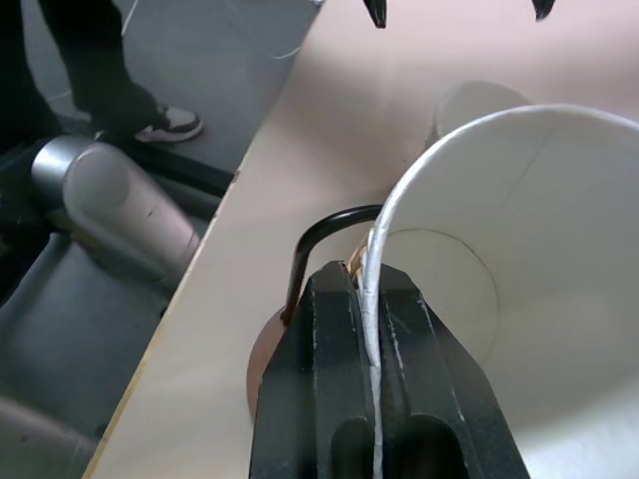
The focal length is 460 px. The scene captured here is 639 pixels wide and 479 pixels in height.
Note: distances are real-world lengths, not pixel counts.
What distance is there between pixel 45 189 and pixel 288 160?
8.21 inches

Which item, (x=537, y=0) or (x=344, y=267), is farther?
(x=537, y=0)

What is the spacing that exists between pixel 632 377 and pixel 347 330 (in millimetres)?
83

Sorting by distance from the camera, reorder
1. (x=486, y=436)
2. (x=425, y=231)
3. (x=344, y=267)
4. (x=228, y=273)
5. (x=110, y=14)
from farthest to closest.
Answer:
1. (x=110, y=14)
2. (x=228, y=273)
3. (x=425, y=231)
4. (x=344, y=267)
5. (x=486, y=436)

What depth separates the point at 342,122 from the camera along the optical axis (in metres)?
0.34

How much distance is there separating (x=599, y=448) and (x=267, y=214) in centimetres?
22.7

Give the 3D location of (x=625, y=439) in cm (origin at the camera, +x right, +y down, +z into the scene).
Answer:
(6.9, 4.5, 10.4)

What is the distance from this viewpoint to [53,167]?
1.200ft

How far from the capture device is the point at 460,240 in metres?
0.13

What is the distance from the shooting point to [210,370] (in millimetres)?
251

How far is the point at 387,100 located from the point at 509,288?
25.6cm

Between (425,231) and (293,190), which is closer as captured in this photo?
(425,231)

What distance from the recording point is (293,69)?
0.36 meters

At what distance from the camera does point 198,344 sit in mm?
256

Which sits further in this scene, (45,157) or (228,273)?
(45,157)

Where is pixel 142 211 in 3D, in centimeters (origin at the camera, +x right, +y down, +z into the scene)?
(-17.1, -2.8, 43.7)

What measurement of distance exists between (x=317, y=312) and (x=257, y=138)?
0.904 ft

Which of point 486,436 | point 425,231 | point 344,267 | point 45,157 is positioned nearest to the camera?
point 486,436

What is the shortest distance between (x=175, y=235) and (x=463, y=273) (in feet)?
1.29

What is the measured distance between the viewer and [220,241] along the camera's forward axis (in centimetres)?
28.6

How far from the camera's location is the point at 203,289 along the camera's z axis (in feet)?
0.89

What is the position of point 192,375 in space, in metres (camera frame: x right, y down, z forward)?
(-0.070, 0.075, 0.249)

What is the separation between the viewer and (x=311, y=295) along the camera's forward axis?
0.239 ft
